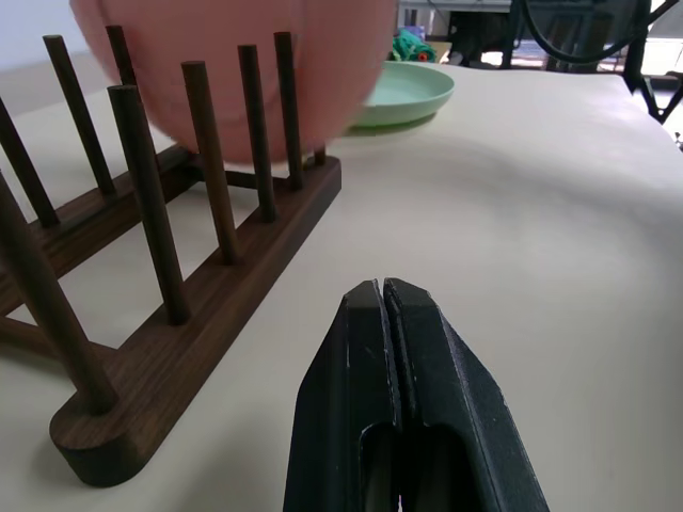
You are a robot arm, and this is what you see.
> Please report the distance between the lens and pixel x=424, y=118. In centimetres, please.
40.9 centimetres
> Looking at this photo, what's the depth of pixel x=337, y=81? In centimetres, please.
21.4 centimetres
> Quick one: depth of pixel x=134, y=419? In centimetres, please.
11.9 centimetres
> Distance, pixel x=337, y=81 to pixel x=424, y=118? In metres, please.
0.216 metres
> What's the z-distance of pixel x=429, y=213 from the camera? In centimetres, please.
25.7 centimetres
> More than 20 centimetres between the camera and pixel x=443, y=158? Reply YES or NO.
YES
